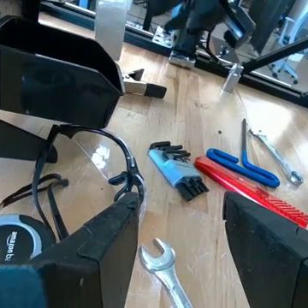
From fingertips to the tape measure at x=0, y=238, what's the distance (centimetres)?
12

